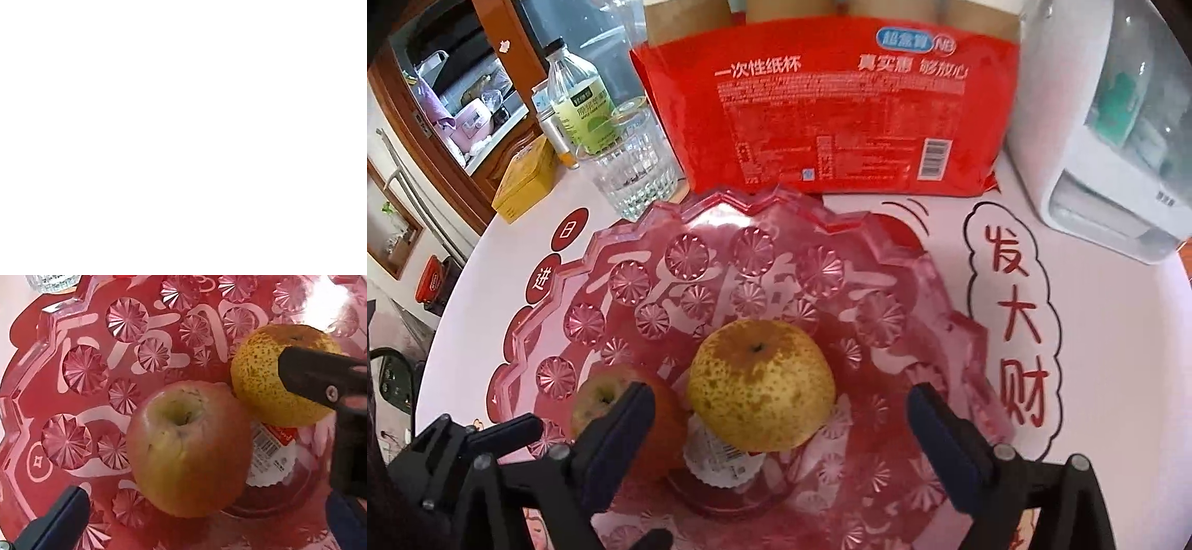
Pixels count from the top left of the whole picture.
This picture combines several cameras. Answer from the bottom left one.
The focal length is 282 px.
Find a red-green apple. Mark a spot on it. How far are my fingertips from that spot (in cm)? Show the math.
Where the fingertips would meet: at (203, 483), depth ≈ 13.1 cm
Red-green apple: at (190, 448), depth ≈ 11.9 cm
Forward = object depth - fingertip depth = 11.9 - 13.1 = -1.2 cm
Right of the fingertips ≈ -0.5 cm
Down from the fingertips ≈ -1.8 cm
Straight-line distance = √(forward² + right² + down²) = √((-1.2)² + (-0.5)² + (-1.8)²) = 2.2 cm
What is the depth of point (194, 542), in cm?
14.4
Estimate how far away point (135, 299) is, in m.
0.168
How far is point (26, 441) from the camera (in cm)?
11.0
